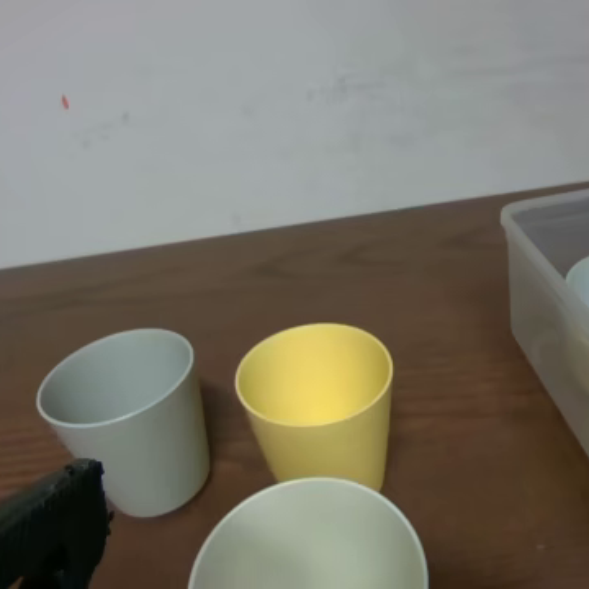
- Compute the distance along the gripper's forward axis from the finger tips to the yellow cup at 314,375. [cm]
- 17.9 centimeters.
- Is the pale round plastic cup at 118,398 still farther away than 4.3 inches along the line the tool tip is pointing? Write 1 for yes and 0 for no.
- 1
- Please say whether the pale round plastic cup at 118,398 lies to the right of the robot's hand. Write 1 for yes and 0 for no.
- 0
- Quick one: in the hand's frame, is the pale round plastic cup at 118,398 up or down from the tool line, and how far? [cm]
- Down 11.6 centimeters.
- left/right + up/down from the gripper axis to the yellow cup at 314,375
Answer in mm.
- Left 19 millimeters, down 100 millimeters.
